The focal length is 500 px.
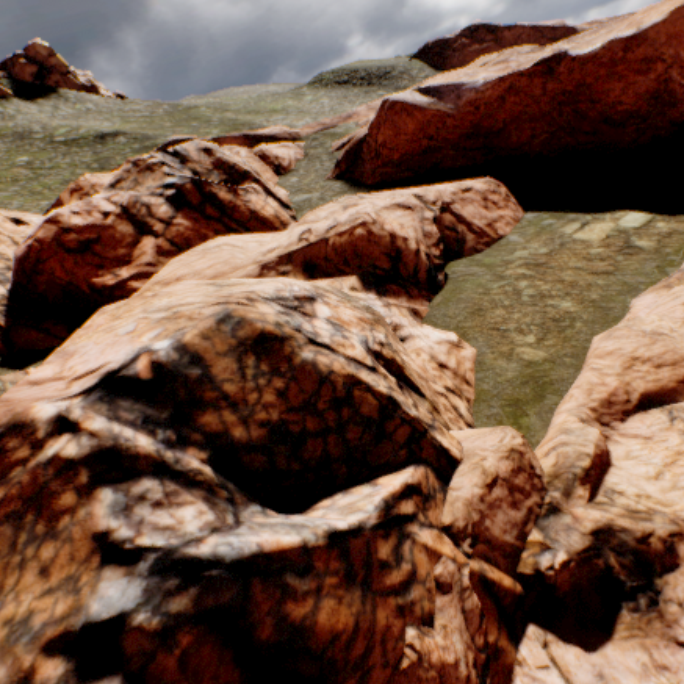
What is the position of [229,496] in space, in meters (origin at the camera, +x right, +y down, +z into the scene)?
(-1.73, 2.44, 7.98)

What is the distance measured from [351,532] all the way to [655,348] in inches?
408

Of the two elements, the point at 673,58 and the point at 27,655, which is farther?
the point at 673,58

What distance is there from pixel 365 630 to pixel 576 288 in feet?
58.0

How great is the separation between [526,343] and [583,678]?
11736 mm

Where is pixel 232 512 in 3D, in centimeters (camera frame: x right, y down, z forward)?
(-161, 257, 765)

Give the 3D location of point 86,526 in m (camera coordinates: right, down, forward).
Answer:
(-3.30, 2.43, 6.85)

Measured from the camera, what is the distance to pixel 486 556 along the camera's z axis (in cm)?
898

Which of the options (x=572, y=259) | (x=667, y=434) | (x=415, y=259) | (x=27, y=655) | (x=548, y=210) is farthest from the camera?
(x=548, y=210)

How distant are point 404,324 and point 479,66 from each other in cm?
3368

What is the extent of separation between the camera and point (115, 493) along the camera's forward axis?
23.5 ft

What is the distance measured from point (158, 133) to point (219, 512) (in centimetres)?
6134

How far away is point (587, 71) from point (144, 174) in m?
26.9

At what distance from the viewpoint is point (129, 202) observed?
26847 millimetres

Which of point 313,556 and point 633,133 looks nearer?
point 313,556

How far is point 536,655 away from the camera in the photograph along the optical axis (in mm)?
8267

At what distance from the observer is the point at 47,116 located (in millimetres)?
67318

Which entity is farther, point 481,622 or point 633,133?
point 633,133

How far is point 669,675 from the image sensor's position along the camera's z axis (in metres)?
7.70

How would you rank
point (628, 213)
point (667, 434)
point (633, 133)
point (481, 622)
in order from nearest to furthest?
point (481, 622), point (667, 434), point (628, 213), point (633, 133)

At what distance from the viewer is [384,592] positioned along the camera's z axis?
7.40 metres

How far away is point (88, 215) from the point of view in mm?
25953

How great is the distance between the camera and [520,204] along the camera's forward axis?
1162 inches
